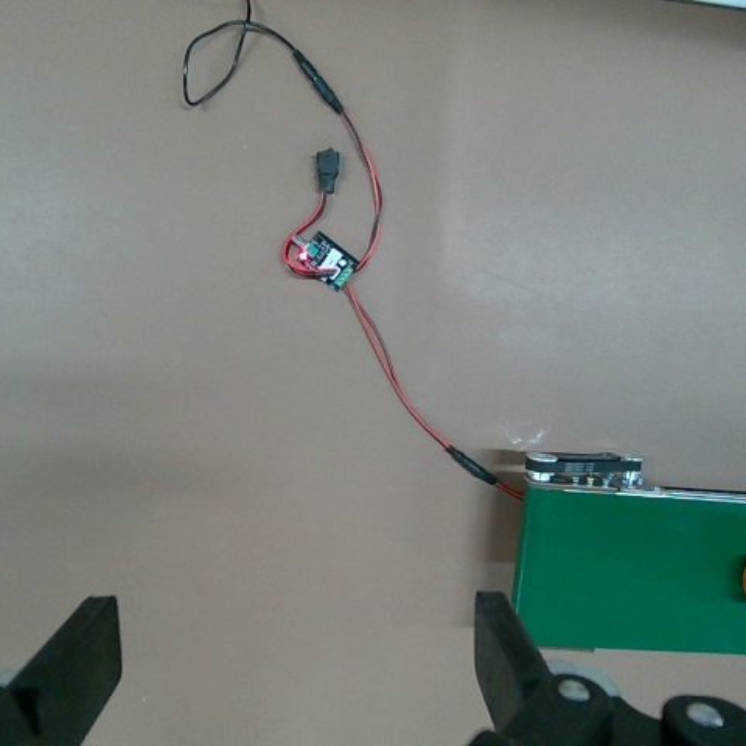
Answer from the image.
Query: How much should the hand move in the plane normal to the approach direction to point right at the small circuit board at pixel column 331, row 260?
Result: Right: 3 millimeters, then up: 138 millimeters
Query: If the hand keeps moving straight where it points, how far until the fingertips are level with the small circuit board?
Result: 413 millimeters
